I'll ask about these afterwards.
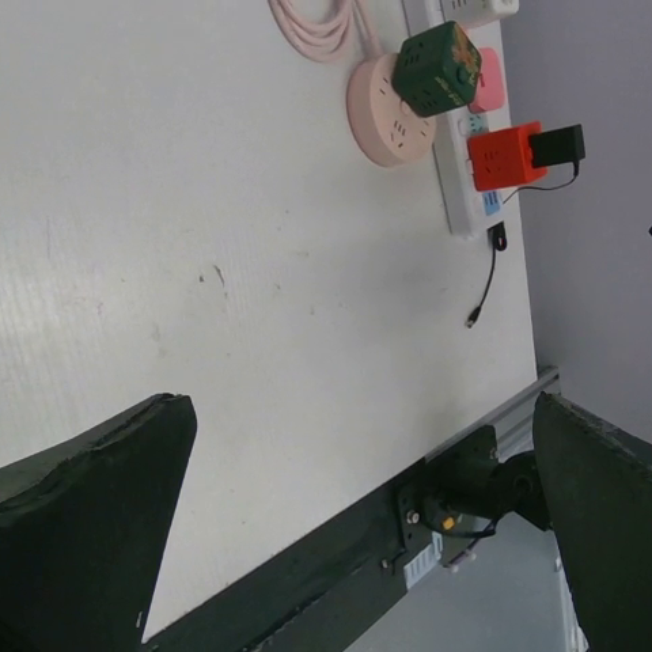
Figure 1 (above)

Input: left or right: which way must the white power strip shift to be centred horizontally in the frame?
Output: left
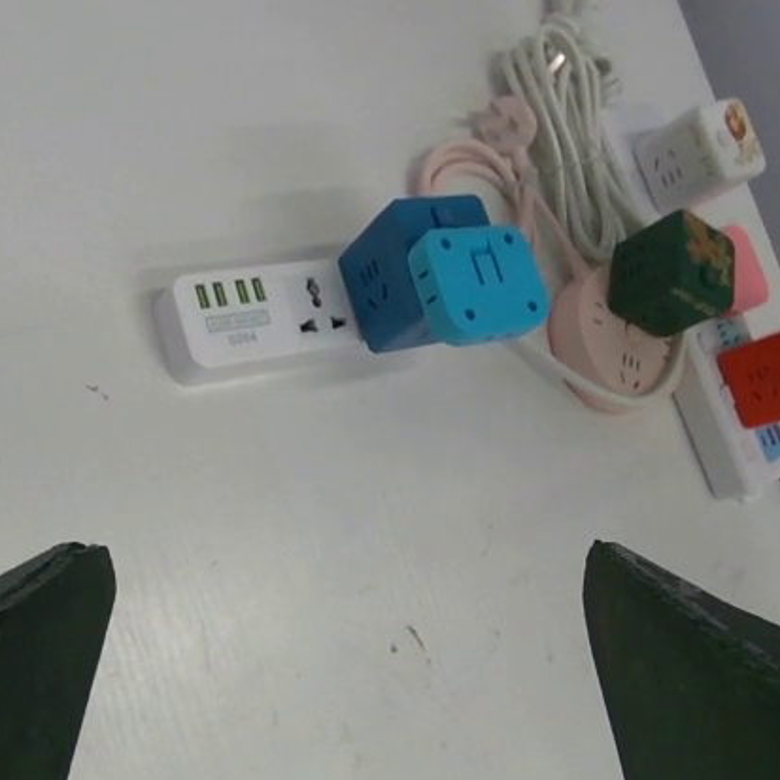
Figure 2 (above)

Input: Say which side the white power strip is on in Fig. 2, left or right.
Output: left
